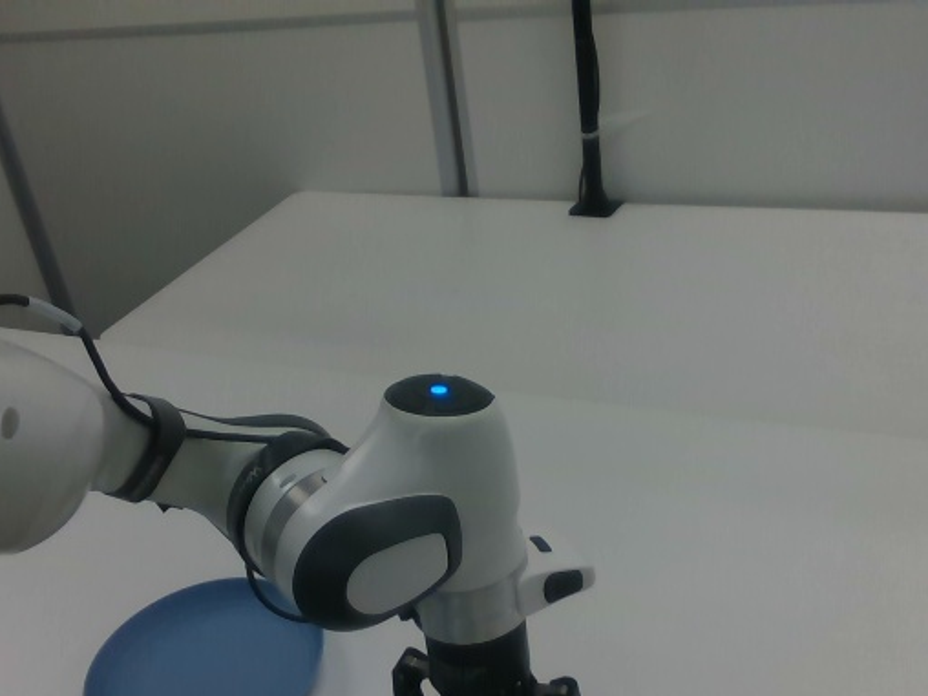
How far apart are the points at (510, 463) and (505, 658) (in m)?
0.15
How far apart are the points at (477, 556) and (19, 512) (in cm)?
30.1
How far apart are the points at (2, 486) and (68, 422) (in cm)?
4.4
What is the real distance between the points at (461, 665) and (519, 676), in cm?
4.8
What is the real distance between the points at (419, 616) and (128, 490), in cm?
21.4
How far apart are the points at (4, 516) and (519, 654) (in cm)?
39.1
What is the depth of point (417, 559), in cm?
66.8
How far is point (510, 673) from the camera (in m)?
0.78
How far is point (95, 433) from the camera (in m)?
0.56
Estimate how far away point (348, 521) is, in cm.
65.1
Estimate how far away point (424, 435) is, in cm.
66.9
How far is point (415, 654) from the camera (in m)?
0.86
